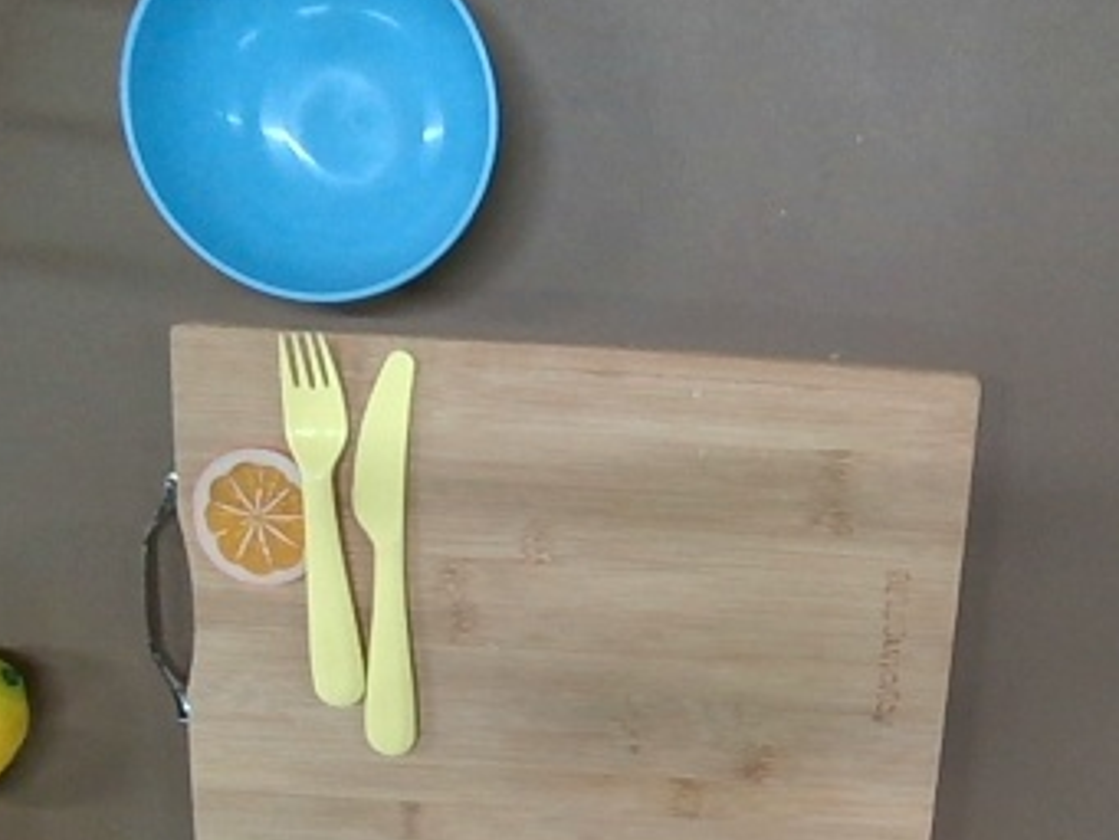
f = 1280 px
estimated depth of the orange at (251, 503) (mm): 522
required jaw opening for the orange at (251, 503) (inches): 1.7
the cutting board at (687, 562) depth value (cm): 53.3
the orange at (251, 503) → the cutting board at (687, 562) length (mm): 181
